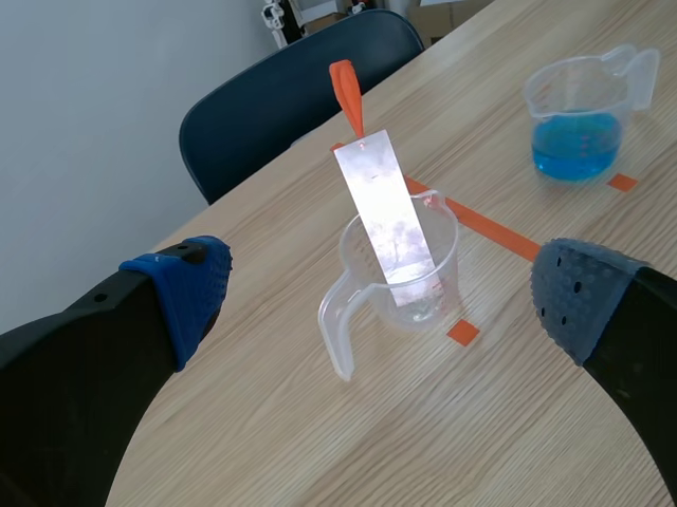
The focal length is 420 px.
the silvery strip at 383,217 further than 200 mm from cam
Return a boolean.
True

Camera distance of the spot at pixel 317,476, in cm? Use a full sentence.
Measured from the camera, the spot at pixel 317,476 is 30.9 cm away.

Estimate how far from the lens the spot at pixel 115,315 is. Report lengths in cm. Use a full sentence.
The camera is separated from the spot at pixel 115,315 by 7.8 cm.

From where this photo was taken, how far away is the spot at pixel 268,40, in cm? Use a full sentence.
The distance between the lens and the spot at pixel 268,40 is 175.2 cm.

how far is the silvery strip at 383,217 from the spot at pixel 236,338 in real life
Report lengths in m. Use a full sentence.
Measured point to point, the spot at pixel 236,338 and the silvery strip at 383,217 are 0.196 m apart.

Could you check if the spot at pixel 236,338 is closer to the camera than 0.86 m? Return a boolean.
True

